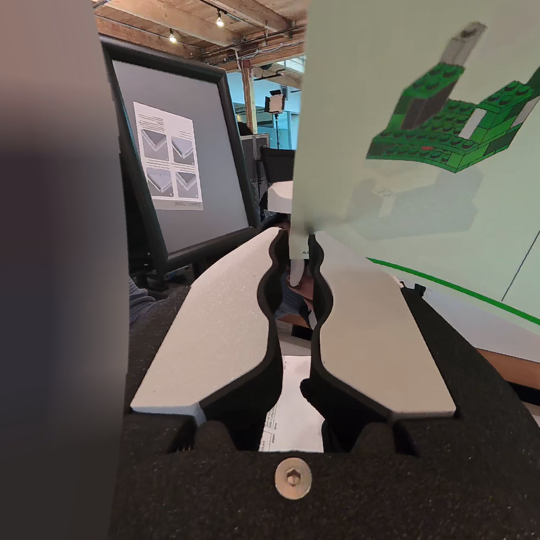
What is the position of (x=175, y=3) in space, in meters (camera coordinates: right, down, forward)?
(-1.256, -3.671, 4.381)

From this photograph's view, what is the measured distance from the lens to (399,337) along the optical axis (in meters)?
0.08

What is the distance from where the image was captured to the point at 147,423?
0.209 feet

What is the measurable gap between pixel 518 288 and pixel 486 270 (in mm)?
13

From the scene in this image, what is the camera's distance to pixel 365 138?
109mm

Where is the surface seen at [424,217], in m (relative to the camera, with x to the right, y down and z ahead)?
(0.058, -0.020, 0.114)

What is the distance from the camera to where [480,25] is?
3.20 inches

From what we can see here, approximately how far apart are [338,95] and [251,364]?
0.286 feet

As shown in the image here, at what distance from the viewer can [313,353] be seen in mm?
74

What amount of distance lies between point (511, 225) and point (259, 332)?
0.09 m

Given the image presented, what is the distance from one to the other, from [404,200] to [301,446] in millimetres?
259

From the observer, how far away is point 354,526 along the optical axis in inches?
1.77

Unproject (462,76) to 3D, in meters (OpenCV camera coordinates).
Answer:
(0.059, -0.059, 0.090)

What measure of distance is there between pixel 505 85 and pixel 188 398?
121 millimetres

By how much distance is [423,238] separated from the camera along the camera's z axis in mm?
116

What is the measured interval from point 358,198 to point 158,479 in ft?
0.34

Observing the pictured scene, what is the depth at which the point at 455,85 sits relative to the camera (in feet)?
0.30

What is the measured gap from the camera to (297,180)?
11.9 centimetres
